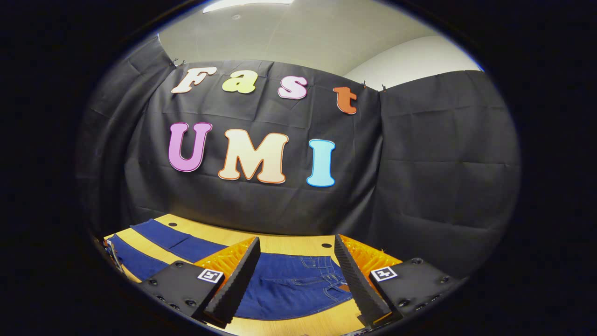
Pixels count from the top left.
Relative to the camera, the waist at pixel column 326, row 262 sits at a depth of 53 centimeters.
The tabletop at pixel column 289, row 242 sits 71 centimeters from the camera.
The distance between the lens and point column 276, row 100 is 76 centimeters.
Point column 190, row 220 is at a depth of 69 centimeters.
